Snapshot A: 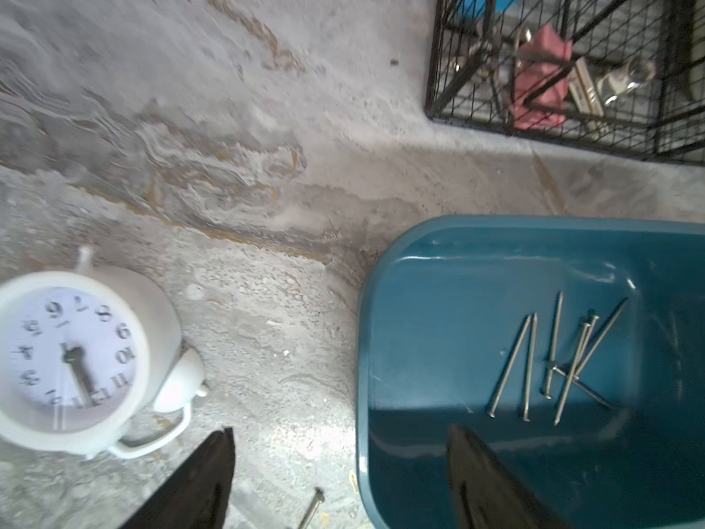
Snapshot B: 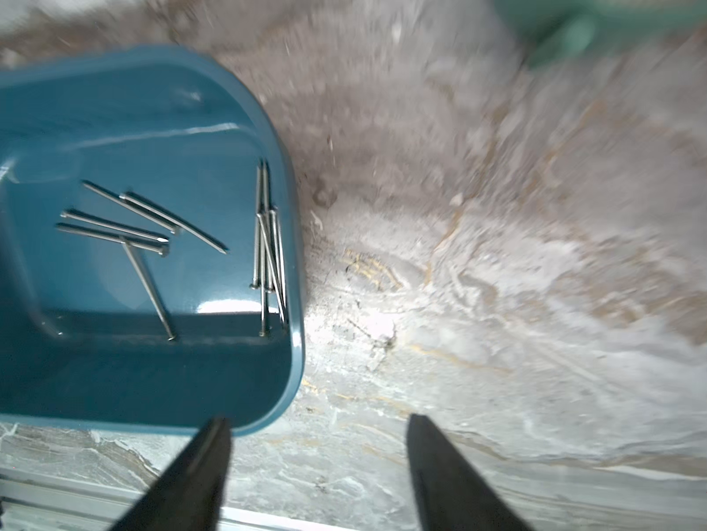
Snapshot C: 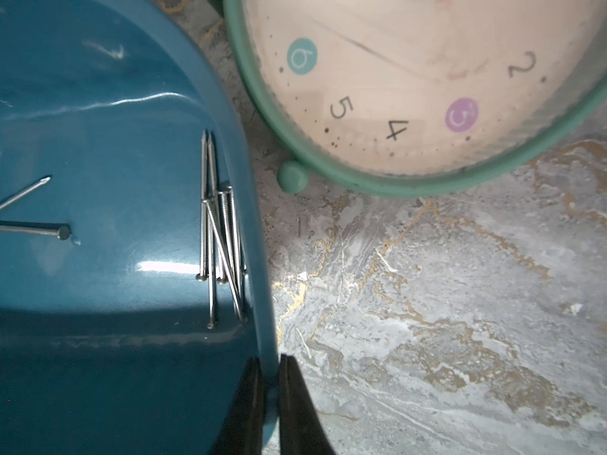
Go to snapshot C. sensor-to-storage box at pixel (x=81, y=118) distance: 0.118 meters.
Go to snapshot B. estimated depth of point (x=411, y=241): 0.181 meters.
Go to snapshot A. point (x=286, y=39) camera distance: 0.192 meters.
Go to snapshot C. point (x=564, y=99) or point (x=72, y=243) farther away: Point (x=72, y=243).
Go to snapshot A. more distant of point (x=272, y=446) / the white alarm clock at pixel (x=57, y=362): Point (x=272, y=446).
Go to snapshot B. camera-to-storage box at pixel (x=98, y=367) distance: 0.199 meters.
